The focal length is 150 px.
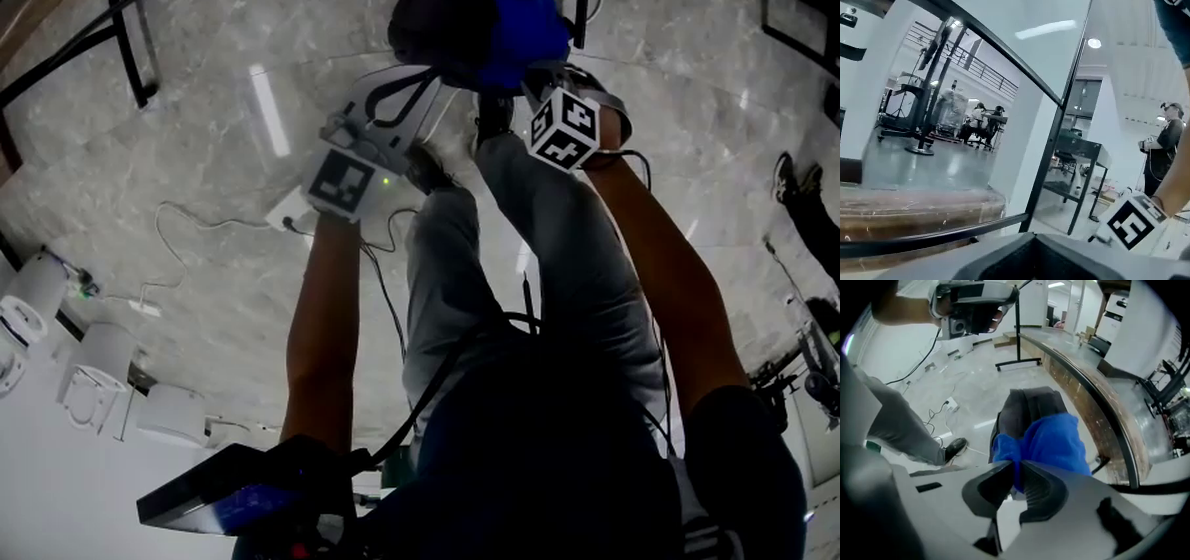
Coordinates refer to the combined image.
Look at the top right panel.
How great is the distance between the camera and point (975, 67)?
4.292m

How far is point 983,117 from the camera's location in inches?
132.61

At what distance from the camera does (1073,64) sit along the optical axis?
0.509 metres

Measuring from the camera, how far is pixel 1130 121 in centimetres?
425.8

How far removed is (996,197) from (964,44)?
4.606 meters

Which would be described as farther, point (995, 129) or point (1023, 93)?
point (995, 129)

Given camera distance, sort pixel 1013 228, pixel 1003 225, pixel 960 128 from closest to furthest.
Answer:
pixel 1003 225, pixel 1013 228, pixel 960 128

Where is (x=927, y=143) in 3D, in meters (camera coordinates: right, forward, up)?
(-1.031, 1.695, -0.022)

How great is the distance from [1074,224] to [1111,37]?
8.492 ft

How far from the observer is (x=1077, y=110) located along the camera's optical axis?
18.370 ft

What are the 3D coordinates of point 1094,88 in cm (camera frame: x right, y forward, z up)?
(296.5, 523.2, 204.5)

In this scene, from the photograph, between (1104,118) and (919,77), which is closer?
(919,77)

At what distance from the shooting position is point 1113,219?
0.540 feet

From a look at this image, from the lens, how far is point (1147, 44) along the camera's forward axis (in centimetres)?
168.8

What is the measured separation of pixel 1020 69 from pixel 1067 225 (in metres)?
1.496

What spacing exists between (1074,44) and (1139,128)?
17.084 ft

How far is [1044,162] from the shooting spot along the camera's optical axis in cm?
53.1

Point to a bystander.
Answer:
[1165,144]
